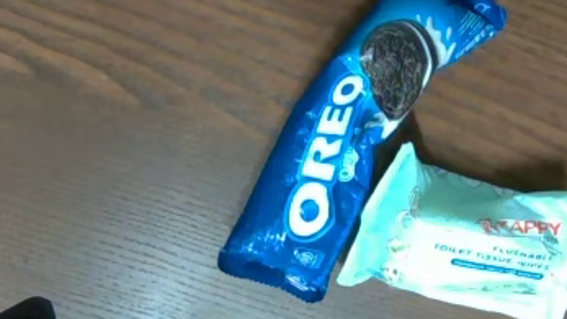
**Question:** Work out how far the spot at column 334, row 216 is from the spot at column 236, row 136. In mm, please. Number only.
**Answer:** 71

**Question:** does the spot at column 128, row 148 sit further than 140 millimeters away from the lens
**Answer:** Yes

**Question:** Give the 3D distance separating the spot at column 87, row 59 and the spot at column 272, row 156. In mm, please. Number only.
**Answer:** 114

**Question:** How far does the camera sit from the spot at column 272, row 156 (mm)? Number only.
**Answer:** 284

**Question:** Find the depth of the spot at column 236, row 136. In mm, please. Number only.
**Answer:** 294

